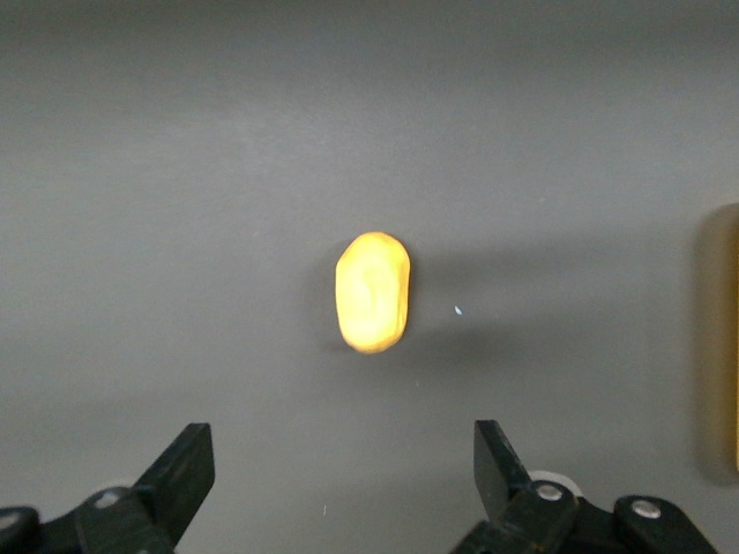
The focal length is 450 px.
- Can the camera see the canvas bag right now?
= no
- In the image from the wrist camera, what shift lines the gripper up on the potato at (372, 292)? (Unit: centimetres)
= right 1, then up 4
